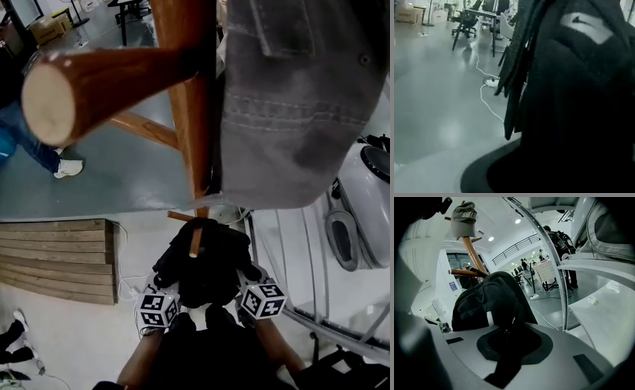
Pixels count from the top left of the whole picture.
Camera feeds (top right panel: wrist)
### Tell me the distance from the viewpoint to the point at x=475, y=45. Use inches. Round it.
113 inches.

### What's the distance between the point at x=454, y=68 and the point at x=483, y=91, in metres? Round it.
0.66 metres.

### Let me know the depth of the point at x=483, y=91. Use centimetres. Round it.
148 centimetres.

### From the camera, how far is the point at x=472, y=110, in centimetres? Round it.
122 centimetres.

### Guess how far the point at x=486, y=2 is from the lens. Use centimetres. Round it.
332 centimetres.

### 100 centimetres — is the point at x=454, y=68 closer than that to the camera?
No.

